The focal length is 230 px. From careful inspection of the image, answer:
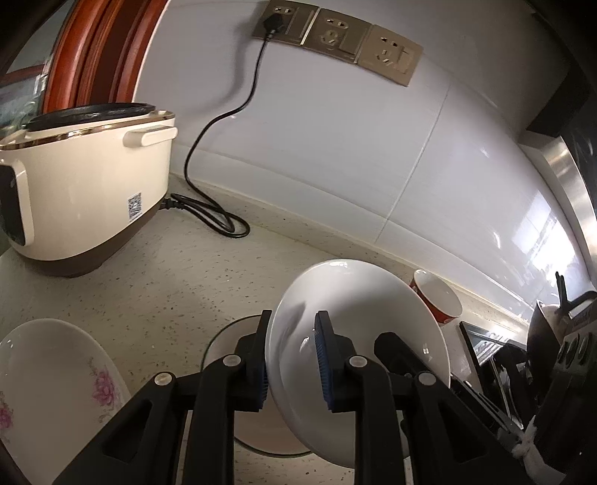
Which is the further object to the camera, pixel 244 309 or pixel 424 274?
pixel 424 274

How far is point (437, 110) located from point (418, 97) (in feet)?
0.118

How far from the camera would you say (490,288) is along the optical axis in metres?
0.377

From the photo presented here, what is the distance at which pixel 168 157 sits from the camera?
255 millimetres

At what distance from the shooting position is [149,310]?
0.596ft

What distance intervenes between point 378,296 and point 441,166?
287 millimetres

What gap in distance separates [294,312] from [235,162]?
11.76 inches

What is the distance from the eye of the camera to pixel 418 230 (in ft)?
1.136

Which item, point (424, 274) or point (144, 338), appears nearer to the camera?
point (144, 338)

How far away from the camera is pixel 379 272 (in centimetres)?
12.9

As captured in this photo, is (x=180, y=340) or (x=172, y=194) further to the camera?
(x=172, y=194)

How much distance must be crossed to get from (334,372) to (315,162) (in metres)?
0.307

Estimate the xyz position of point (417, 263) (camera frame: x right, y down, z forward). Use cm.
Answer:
(22.2, 1.8, 37.6)

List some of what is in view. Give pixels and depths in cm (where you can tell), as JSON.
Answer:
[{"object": "floral plate", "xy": [56, 373]}, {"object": "plain white bowl", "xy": [358, 328], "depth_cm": 13.7}, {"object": "pan", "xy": [545, 336]}, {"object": "cream rice cooker", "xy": [86, 187]}, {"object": "round shallow plate", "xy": [224, 343], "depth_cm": 13.0}]

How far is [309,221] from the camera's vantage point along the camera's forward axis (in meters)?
0.365

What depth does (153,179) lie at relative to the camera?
0.225m

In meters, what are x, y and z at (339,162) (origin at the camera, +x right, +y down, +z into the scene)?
(0.065, -0.135, 0.315)

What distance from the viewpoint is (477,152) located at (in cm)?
25.8
